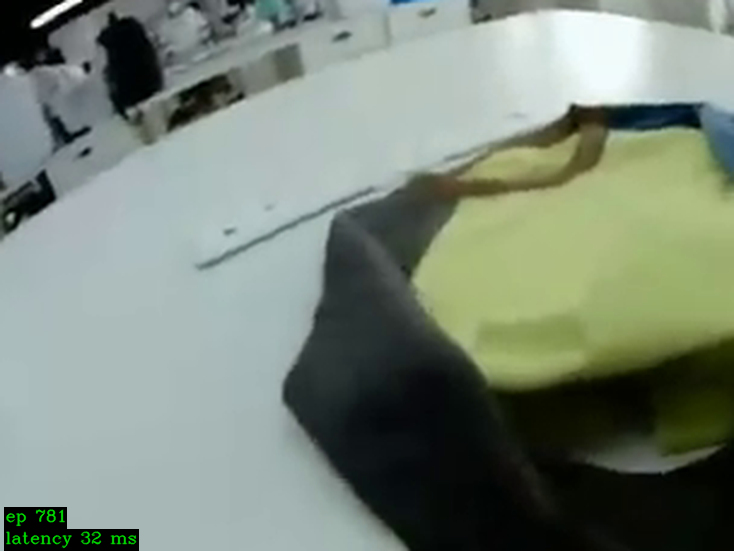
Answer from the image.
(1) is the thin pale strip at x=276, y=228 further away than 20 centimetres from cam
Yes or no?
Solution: Yes.
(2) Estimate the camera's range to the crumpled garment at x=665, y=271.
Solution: 11.7 centimetres.
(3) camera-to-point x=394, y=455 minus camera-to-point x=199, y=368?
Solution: -9.7 centimetres.
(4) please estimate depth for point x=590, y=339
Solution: 12.2 centimetres.
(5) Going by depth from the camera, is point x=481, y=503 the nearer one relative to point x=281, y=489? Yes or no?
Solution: Yes.
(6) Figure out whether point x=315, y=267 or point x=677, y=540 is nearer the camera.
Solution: Point x=677, y=540.
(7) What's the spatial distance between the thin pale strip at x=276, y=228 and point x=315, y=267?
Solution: 6.9 centimetres.
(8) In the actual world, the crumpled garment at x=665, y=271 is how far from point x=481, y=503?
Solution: 7.7 centimetres.
